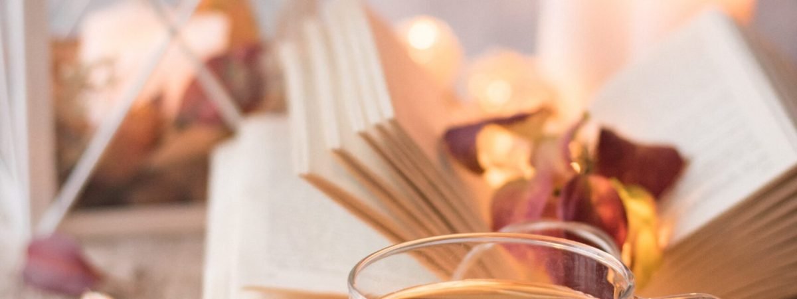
true distance the red leaf @ (637, 163) to the purple petal @ (467, 139) = 2.7 inches
farther target (the spot at (179, 213), the purple petal @ (467, 139)) = The spot at (179, 213)
the red leaf @ (637, 163) z-depth = 17.6 inches
spatial distance the spot at (179, 213) to the spot at (95, 179) = 2.1 inches
range to the spot at (182, 113) = 25.3 inches
additional distance the spot at (95, 179) beyond the spot at (551, 209) = 8.0 inches
